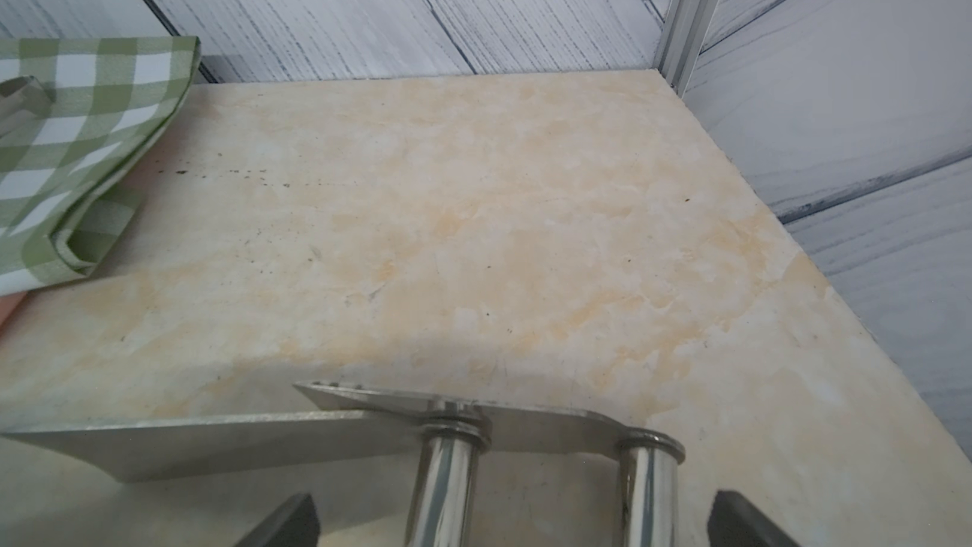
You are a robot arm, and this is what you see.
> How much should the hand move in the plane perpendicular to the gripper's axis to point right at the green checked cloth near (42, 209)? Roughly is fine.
Move 23cm left and 2cm up.
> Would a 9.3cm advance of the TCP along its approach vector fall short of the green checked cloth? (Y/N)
Y
